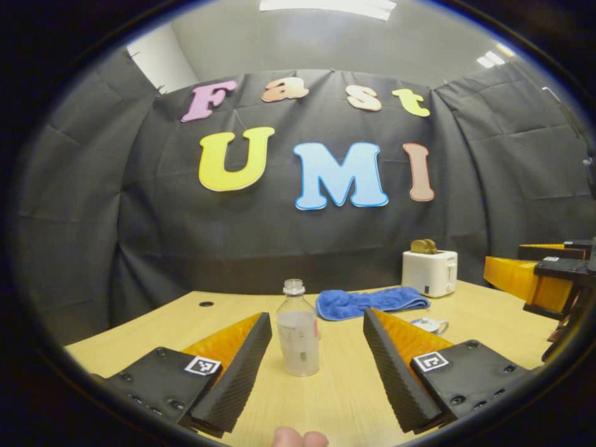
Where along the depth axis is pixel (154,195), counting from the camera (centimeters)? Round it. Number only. 80
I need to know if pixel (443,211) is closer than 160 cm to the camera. Yes.
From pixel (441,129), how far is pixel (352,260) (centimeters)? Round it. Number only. 95
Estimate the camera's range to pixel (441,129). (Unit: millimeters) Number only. 758
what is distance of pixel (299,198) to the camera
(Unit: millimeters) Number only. 773
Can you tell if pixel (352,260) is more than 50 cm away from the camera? Yes.
